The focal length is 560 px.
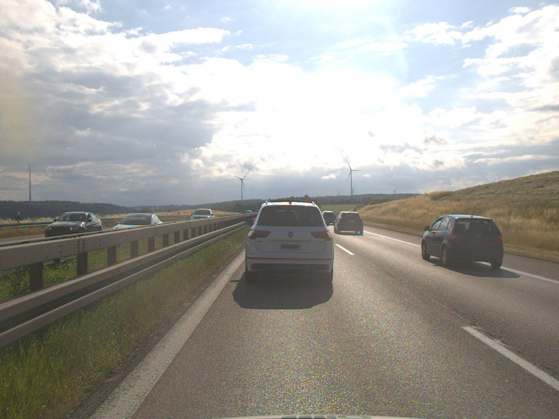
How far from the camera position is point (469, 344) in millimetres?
6420

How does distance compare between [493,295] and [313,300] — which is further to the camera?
[493,295]

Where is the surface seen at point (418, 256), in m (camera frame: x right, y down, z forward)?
(4.76, 1.52, 19.21)

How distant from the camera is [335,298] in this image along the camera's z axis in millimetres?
9758

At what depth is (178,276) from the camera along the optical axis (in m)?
9.52

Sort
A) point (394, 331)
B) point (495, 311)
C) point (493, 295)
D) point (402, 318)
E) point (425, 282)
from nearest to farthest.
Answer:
point (394, 331), point (402, 318), point (495, 311), point (493, 295), point (425, 282)

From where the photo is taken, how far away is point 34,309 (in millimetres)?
4819

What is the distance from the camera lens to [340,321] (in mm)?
7701

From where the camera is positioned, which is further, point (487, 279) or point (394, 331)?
point (487, 279)

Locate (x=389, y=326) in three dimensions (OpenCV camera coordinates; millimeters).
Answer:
(1469, 1494, 7482)

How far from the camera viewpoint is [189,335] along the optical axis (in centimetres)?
694

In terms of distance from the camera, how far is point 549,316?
8.22m

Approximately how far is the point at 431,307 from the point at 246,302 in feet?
9.71

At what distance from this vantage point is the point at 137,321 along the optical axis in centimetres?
706

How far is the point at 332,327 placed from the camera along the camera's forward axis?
7354 millimetres

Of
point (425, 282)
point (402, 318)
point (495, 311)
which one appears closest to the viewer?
point (402, 318)

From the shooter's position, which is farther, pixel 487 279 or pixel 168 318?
pixel 487 279

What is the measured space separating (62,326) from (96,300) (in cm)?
105

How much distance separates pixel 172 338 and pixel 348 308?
10.2 ft

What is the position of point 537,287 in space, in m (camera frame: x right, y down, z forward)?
(5.33, 1.53, 11.51)

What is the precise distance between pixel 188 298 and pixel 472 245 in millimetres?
8691

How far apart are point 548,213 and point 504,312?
38.4m

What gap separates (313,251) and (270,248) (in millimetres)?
807
